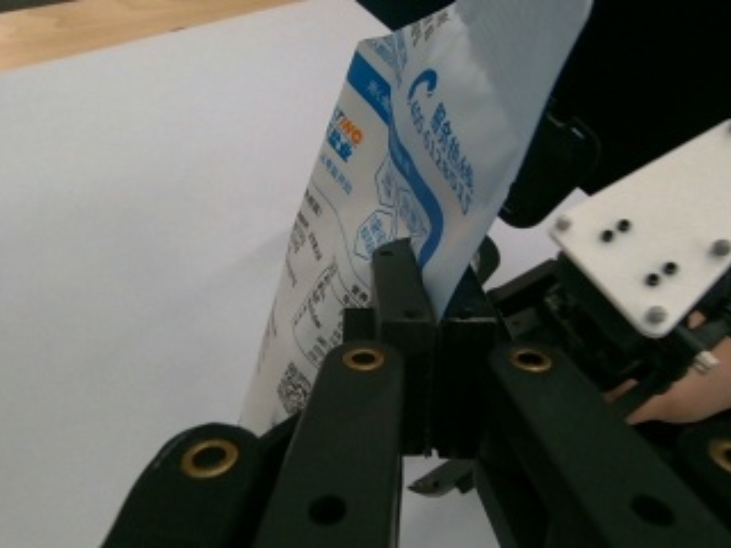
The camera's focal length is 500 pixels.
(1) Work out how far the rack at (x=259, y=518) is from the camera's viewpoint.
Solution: I don't see a rack.
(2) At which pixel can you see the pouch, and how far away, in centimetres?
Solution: (x=419, y=160), 10.5 cm
